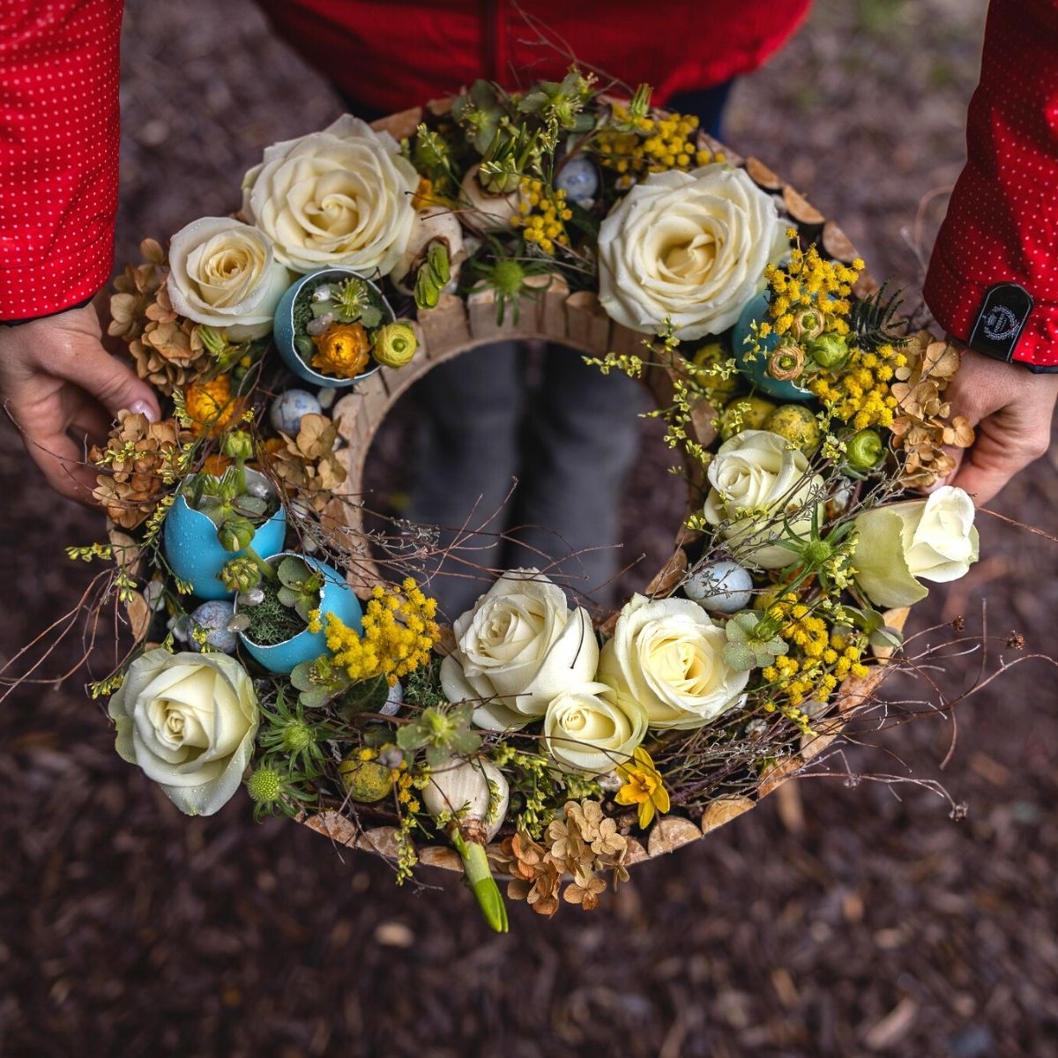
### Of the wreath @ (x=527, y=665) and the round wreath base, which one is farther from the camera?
round wreath base

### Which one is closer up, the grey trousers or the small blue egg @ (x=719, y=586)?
small blue egg

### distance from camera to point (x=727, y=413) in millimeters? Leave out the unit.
630

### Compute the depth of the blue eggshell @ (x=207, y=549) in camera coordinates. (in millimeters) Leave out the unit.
603

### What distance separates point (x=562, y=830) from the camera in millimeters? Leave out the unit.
595

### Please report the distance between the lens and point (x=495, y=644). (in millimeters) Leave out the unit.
597

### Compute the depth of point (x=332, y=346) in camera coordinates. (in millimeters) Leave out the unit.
621

